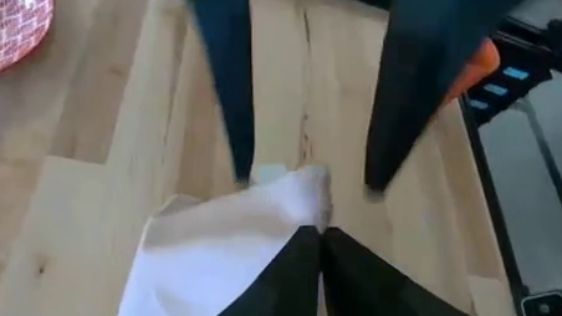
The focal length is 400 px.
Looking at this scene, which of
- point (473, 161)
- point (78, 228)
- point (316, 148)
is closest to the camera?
point (78, 228)

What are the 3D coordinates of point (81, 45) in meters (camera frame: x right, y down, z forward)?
(-0.185, -0.104, 0.374)

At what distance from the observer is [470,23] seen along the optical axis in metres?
0.103

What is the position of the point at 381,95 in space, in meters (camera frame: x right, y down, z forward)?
(0.031, -0.019, 0.126)

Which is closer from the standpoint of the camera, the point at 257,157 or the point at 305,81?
the point at 257,157

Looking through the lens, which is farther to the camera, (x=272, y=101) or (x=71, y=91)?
(x=272, y=101)

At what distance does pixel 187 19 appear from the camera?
43.8 cm

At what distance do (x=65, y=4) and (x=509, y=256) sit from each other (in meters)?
0.523

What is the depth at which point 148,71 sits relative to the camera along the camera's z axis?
1.269 feet

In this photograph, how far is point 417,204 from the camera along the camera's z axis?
0.424 meters

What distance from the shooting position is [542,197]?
1669 millimetres

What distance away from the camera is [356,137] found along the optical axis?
0.441 metres

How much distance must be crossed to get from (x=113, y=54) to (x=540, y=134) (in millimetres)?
2045

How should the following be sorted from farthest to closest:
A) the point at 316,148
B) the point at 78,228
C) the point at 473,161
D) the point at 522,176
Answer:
the point at 522,176 → the point at 473,161 → the point at 316,148 → the point at 78,228

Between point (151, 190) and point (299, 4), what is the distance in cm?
32.2

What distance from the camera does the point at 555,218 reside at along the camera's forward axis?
163.0 cm

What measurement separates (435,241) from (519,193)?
1.461 metres

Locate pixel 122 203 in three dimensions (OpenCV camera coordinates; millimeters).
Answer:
(-124, 36, 314)

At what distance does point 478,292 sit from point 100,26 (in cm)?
45.4

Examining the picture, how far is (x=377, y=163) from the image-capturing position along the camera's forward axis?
12.6 cm

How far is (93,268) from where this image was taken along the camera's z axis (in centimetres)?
28.4
